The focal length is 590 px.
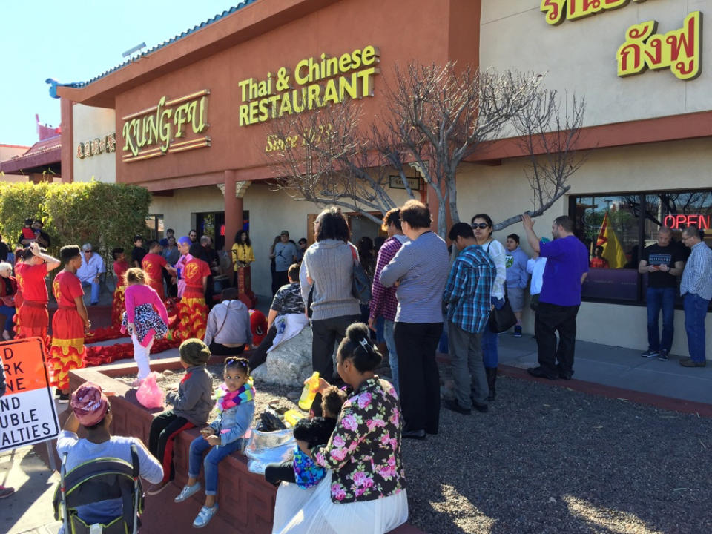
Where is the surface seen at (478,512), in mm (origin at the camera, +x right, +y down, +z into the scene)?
(716, 1433, 3455)

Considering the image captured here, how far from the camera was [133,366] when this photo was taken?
6988mm

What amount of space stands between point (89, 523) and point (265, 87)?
1012cm

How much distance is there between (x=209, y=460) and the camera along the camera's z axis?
3.90 meters

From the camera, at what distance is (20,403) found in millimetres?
4910

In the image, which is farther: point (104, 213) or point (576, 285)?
point (104, 213)

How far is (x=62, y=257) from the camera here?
6.49m

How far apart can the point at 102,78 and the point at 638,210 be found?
578 inches

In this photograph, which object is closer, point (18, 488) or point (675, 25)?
point (18, 488)

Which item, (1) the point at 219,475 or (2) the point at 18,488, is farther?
(2) the point at 18,488

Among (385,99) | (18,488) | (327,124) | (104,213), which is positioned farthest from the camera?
(104,213)

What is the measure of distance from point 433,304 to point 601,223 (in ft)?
17.7

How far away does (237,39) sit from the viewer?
41.2 feet

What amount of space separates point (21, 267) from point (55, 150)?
18.9 metres

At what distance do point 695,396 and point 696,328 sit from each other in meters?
1.51

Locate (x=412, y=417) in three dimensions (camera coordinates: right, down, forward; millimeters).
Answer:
(428, 1133, 4469)

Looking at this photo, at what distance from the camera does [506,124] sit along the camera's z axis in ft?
27.7

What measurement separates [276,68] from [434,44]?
4.23m

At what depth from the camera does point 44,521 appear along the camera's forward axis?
4355 millimetres

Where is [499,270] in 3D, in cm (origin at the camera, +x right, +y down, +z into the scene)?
(129, 3, 532)

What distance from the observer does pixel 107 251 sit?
12.9m

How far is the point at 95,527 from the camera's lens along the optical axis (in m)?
3.01

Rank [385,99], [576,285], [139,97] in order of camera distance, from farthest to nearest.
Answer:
1. [139,97]
2. [385,99]
3. [576,285]
